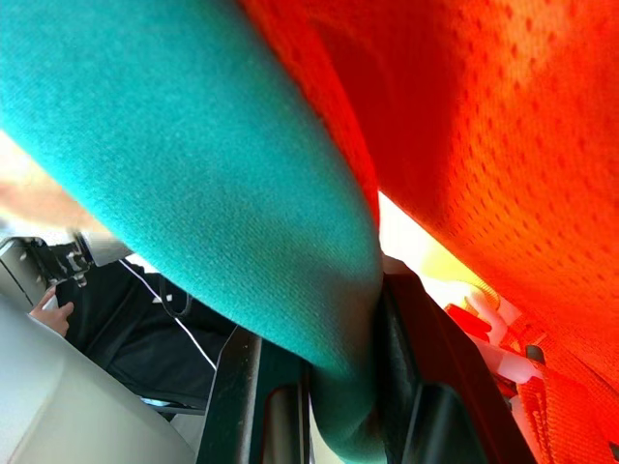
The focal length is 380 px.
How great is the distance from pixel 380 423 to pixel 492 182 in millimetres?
50

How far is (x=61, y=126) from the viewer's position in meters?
0.052

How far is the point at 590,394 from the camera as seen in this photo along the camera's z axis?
11.1 centimetres

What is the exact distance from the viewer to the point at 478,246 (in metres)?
0.084

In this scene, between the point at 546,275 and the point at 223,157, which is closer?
the point at 223,157

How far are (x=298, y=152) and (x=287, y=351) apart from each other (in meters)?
0.031

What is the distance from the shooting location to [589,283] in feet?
0.226

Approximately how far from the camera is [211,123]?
1.99 inches

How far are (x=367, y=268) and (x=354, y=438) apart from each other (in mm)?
37

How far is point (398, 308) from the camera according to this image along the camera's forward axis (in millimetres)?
65

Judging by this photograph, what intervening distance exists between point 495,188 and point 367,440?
5.5 centimetres

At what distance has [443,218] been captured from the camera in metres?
0.085

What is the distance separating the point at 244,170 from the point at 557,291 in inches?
2.63

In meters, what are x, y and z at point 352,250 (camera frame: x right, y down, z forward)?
(0.007, 0.003, 0.059)

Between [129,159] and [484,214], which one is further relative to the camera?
[484,214]

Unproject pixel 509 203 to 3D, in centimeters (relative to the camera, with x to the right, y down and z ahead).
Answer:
(3.7, -0.5, 6.8)

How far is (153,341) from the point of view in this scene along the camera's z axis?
895mm

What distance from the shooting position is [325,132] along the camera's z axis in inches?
2.14

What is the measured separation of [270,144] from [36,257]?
0.337 m

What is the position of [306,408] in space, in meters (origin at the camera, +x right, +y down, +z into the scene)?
(0.000, 0.027, 0.059)
